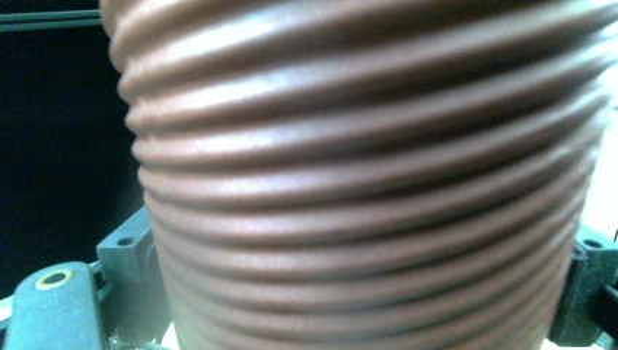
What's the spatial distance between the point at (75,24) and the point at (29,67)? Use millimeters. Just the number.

176

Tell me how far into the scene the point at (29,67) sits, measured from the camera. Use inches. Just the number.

34.9

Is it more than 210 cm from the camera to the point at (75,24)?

no

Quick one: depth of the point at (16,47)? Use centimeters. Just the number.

86.1

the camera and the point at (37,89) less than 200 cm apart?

yes

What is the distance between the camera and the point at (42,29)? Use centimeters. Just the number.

88.3

